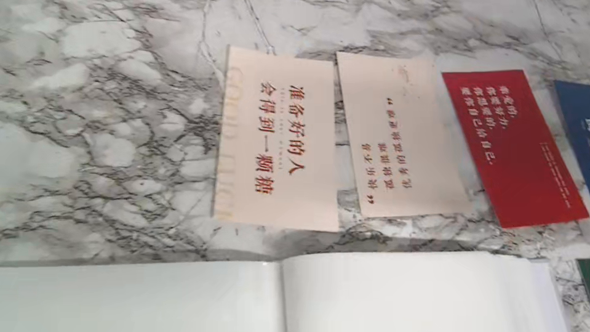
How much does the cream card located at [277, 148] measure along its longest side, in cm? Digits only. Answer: 13.5
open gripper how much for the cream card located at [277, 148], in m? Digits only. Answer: 0.089
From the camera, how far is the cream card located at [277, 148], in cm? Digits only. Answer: 31.5
